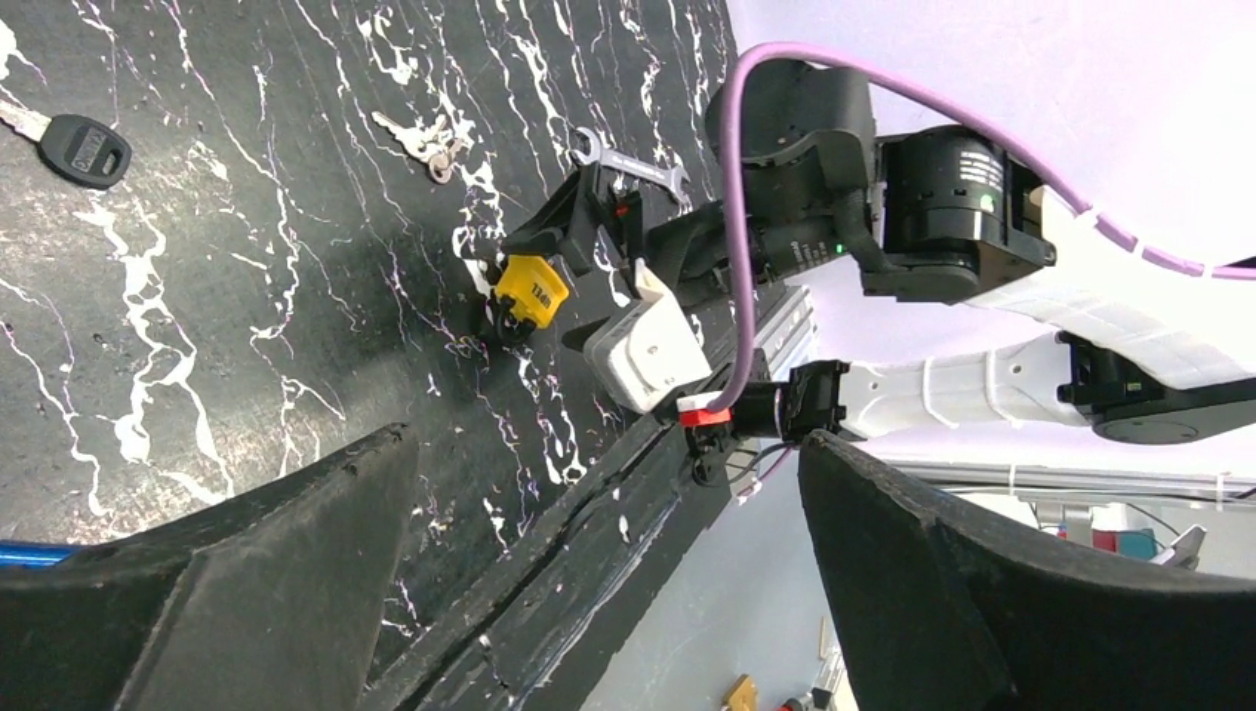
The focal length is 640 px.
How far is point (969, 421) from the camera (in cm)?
53.3
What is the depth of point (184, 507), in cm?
28.9
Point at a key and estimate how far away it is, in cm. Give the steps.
Position in the image: (85, 151)
Edges: (49, 167), (72, 114)
Size in the image = √((72 - 49)² + (167 - 114)²) = 58 px
Actual size ≈ 2.4 cm
Depth = focal length · actual size / size in the image = 640 · 2.4 / 58 = 26.5 cm
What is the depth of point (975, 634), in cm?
7.6
